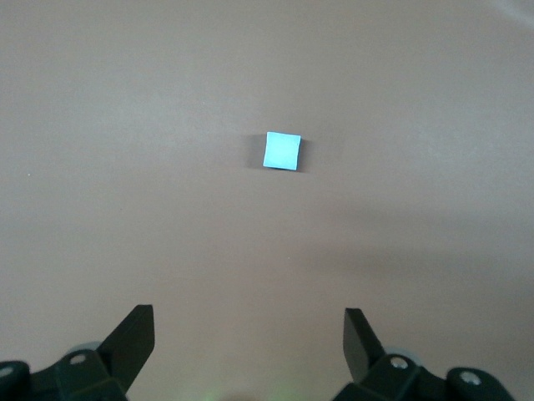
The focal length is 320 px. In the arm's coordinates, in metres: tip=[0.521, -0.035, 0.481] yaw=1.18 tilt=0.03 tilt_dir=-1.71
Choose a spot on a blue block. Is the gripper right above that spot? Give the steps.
Blue block: at (282, 151)
Spot straight below the gripper: (271, 212)
Gap right in the image ≈ 0.024 m
Gap up in the image ≈ 0.115 m
Image right, in the arm's axes = (cos(yaw), sin(yaw)) = (cos(1.18), sin(1.18)) = (0.381, 0.925)
Image up, in the arm's axes = (-sin(yaw), cos(yaw)) = (-0.925, 0.381)
Move = gap right × image right + gap up × image up = 0.024 × (0.381, 0.925) + 0.115 × (-0.925, 0.381) = (-0.097, 0.066) m
Goal = tip + move = (0.521, -0.035) + (-0.097, 0.066) = (0.424, 0.031) m
Distance to move = √((-0.097)² + 0.066²) = 0.117 m
Lined up (within 0.02 m)? 0.117 ≥ 0.02, so no
